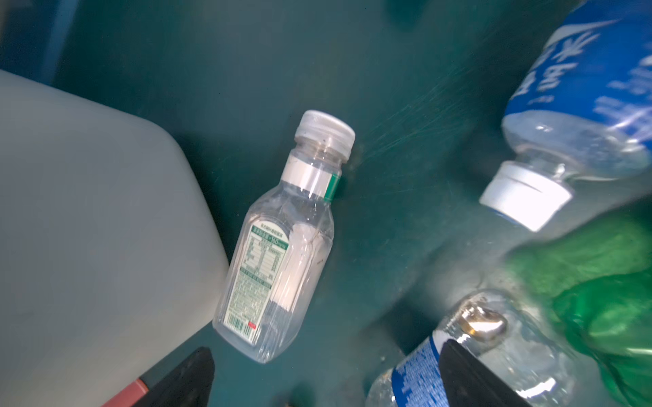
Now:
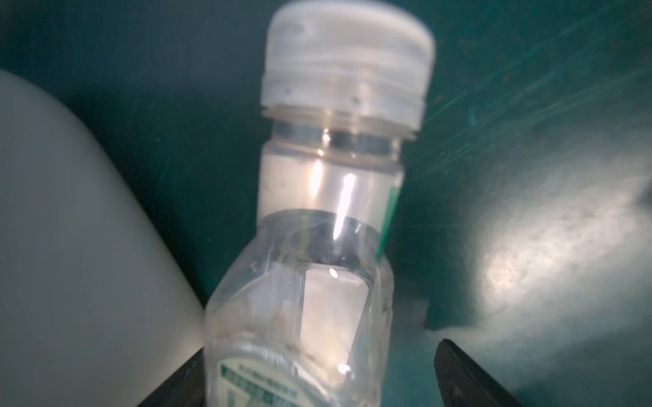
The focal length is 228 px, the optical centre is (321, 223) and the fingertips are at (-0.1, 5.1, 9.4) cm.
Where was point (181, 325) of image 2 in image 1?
[212, 265]
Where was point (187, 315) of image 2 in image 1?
[217, 259]
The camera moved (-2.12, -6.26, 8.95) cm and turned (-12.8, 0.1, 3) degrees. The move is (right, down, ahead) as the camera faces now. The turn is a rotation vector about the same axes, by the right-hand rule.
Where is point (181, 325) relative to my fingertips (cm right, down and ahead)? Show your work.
Match in image 1: (212, 265)
Lens distortion: small
With the camera's turn undone = (212, 265) rotated by (12.8, -0.1, -3) degrees = (215, 219)
Disparity in y = 219 - 325 = -106 px
Pixels from centre = 219 - 223 = -4 px
Depth = (focal length × move down - pixels from centre × move ahead) / disparity = (228 × (-6.26) - (-4) × 8.95) / (-106) = (-1427.28 - (-35.8)) / (-106) = -1391.48 / (-106) = 13.1 cm
Right of the camera ≈ -8.0 cm
Down from the camera ≈ 5.4 cm
From the fingertips = (right, down, depth) - fingertips = (-8.0, 5.4, 13.1) - (-0.1, 5.1, 9.4) = (-7.9, 0.3, 3.7) cm
If I closed now, would that point be between the fingertips? no
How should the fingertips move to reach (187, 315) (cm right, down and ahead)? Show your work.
Match in image 1: (217, 259)
Lens distortion: small
With the camera's turn undone = (217, 259) rotated by (12.8, -0.1, -3) degrees = (219, 213)
Disparity in y = 213 - 315 = -102 px
Pixels from centre = 213 - 223 = -10 px
Depth = (focal length × move down - pixels from centre × move ahead) / disparity = (228 × (-6.26) - (-10) × 8.95) / (-102) = (-1427.28 - (-89.5)) / (-102) = -1337.78 / (-102) = 13.1 cm
Right of the camera ≈ -7.7 cm
Down from the camera ≈ 4.8 cm
From the fingertips = (right, down, depth) - fingertips = (-7.7, 4.8, 13.1) - (-0.1, 5.1, 9.4) = (-7.6, -0.3, 3.7) cm
If I closed now, would that point be between the fingertips? no
